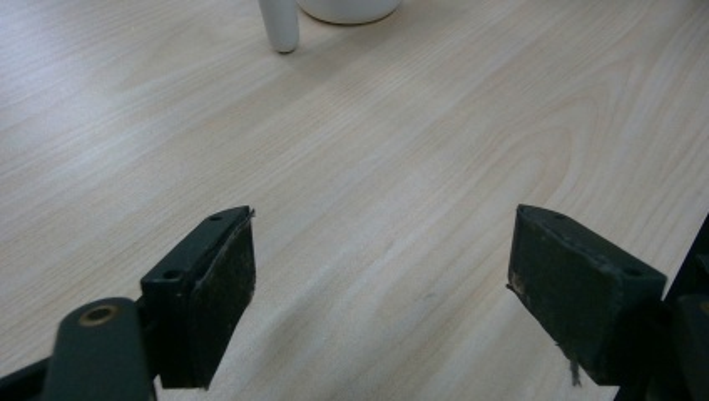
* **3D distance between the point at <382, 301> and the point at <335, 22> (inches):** 6.8
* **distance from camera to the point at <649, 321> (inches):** 2.3
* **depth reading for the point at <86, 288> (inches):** 4.9
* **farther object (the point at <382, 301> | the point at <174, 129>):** point at <174, 129>
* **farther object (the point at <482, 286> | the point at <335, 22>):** point at <335, 22>
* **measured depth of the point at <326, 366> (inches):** 4.3
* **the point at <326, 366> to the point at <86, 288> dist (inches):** 3.5
